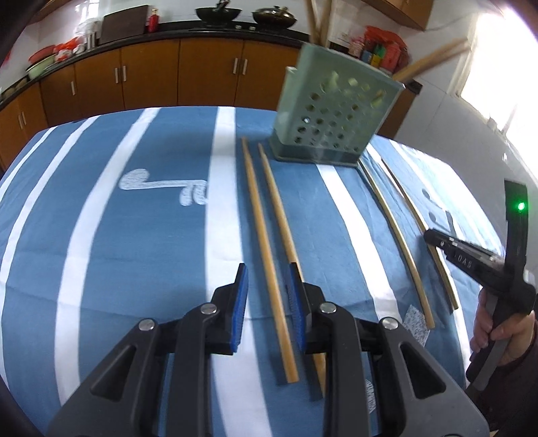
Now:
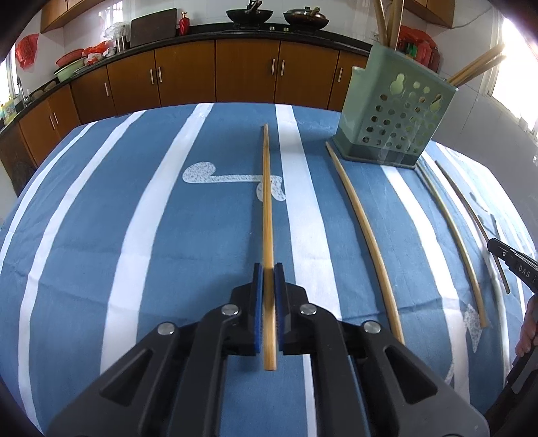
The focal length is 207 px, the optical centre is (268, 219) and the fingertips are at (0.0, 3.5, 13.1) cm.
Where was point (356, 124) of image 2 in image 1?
[287, 124]
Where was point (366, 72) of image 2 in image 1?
[298, 71]
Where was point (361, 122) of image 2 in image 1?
[291, 122]
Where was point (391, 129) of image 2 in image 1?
[326, 128]
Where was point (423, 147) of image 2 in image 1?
[365, 145]
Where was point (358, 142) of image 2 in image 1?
[290, 142]
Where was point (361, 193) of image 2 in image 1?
[287, 194]
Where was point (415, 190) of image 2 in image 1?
[352, 189]
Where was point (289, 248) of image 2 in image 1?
[203, 249]
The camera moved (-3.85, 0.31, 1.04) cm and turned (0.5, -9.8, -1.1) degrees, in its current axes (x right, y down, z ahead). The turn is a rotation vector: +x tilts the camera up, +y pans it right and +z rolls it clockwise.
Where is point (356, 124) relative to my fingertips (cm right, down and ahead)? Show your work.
Match in image 1: (287, 124)
Lens distortion: too large to triangulate
Depth ≈ 19.6 cm
Right of the camera ≈ 9.7 cm
Down from the camera ≈ -10.5 cm
Offset = (right, down, depth) - fingertips = (9.7, -10.5, 19.6) - (0.0, 3.5, 13.1) = (9.7, -14.0, 6.5) cm
Between the fingers? no
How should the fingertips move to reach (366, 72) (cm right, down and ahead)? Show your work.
Match in image 1: (298, 71)
Lens distortion: too large to triangulate
Depth ≈ 15.2 cm
Right of the camera ≈ 9.9 cm
Down from the camera ≈ -14.9 cm
Offset = (right, down, depth) - fingertips = (9.9, -14.9, 15.2) - (0.0, 3.5, 13.1) = (9.9, -18.4, 2.1) cm
Between the fingers? no
